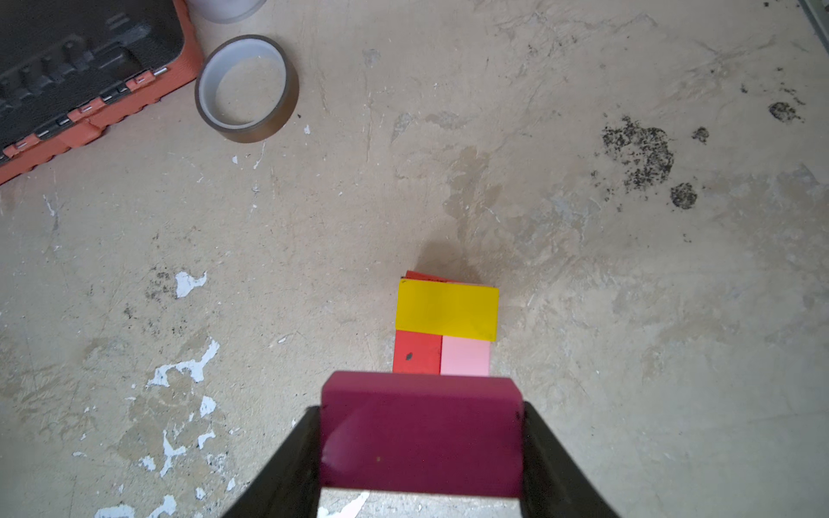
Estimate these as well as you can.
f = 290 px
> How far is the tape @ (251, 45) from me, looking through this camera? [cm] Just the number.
27.0
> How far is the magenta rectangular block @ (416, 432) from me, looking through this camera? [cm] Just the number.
7.7
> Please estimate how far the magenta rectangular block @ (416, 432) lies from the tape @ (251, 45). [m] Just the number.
0.334
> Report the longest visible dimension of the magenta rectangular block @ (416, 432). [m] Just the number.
0.054
